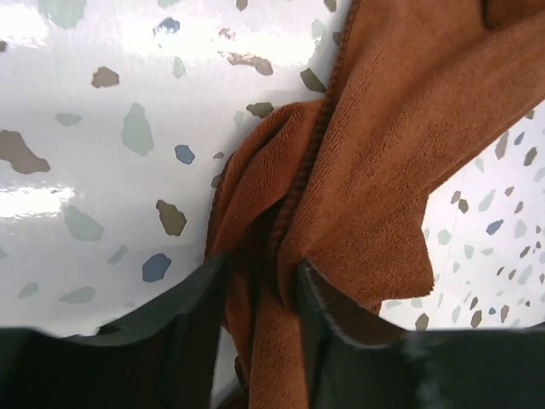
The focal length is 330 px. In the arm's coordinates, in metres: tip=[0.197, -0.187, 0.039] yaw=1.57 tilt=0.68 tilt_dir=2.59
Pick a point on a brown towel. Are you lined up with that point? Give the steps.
Brown towel: pixel (328, 185)
Where the gripper would land if lowered straight down: (253, 255)
Gap right in the image ≈ 0.030 m
Gap up in the image ≈ 0.033 m
Image right, in the arm's axes = (cos(yaw), sin(yaw)) = (cos(1.57), sin(1.57)) = (0.001, 1.000)
Image up, in the arm's axes = (-sin(yaw), cos(yaw)) = (-1.000, 0.001)
Move = gap right · image right + gap up · image up = 0.030 · (0.001, 1.000) + 0.033 · (-1.000, 0.001) = (-0.033, 0.030) m
Goal = tip + move = (0.197, -0.187) + (-0.033, 0.030) = (0.164, -0.157) m
Length of the move = √((-0.033)² + 0.030²) = 0.045 m
Lined up (within 0.02 m)? 0.045 ≥ 0.02, so no
